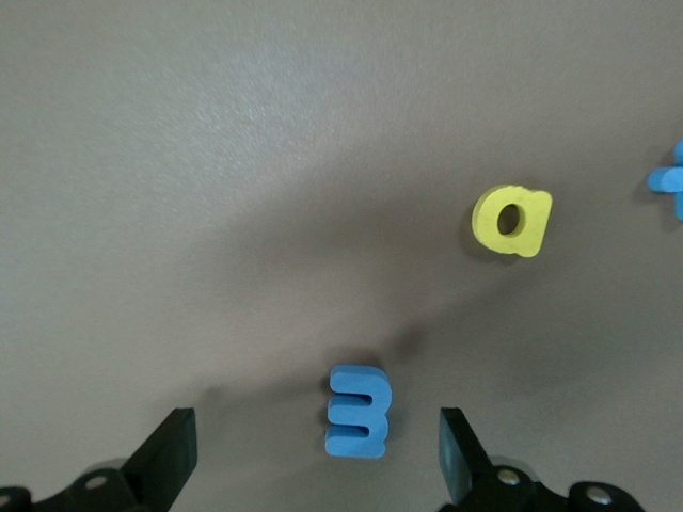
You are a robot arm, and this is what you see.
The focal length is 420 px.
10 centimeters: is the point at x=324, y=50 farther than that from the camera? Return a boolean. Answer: true
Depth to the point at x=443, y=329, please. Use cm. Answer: 16.3 centimeters
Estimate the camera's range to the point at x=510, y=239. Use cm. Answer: 14.7 centimeters
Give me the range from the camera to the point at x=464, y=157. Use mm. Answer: 151 millimeters
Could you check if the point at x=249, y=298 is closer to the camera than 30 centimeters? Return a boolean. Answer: true
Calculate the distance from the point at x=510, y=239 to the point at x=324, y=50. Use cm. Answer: 9.3 centimeters
